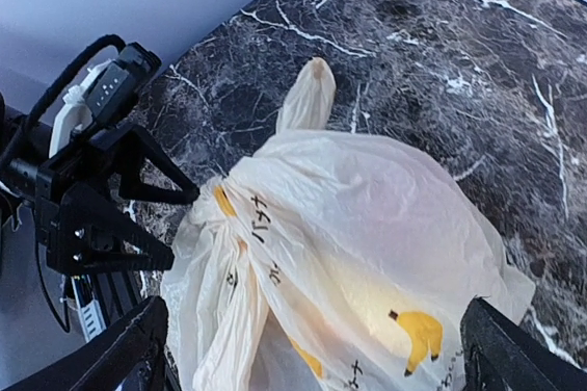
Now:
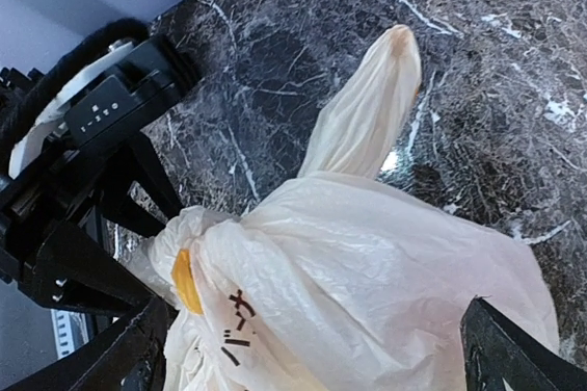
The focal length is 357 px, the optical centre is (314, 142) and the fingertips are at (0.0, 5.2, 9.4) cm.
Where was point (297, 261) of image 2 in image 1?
[291, 162]
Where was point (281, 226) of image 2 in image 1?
[275, 152]
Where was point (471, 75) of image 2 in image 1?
[386, 80]
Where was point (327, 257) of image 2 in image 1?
[310, 157]
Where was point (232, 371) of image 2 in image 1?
[261, 252]
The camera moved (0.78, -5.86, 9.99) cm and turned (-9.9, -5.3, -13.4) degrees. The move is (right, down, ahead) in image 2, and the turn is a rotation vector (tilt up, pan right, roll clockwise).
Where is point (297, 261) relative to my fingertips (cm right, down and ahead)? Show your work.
In image 1: (291, 162)
Lens distortion: small
Corrected for the turn = (291, 162) rotated by (9.9, 5.3, 13.4) degrees = (327, 99)
Parallax in y = 99 - 261 = -162 px
Pixels from centre = 99 - 142 = -43 px
Depth = (focal length · move down - pixels from centre · move ahead) / parallax = (357 · (-5.86) - (-43) · 9.99) / (-162) = (-2092.02 - (-429.57)) / (-162) = -1662.45 / (-162) = 10.3 cm
Right of the camera = (x - centre x) · depth / focal length = (297 - 314) · 10.3 / 357 = -0.5 cm
Down from the camera = (y - centre y) · depth / focal length = (261 - 142) · 10.3 / 357 = 3.4 cm
From the fingertips = (right, down, depth) - fingertips = (-0.5, 3.4, 10.3) - (0.0, 5.2, 9.4) = (-0.5, -1.8, 0.9) cm
Is that point where the fingertips would close? maybe
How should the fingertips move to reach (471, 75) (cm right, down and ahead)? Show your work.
In image 1: (386, 80)
Lens distortion: too large to triangulate
Depth by eye ≈ 29.3 cm
Right of the camera ≈ 13.9 cm
Down from the camera ≈ -6.0 cm
From the fingertips = (right, down, depth) - fingertips = (13.9, -6.0, 29.3) - (0.0, 5.2, 9.4) = (13.9, -11.2, 19.9) cm
Is that point where the fingertips would close? no
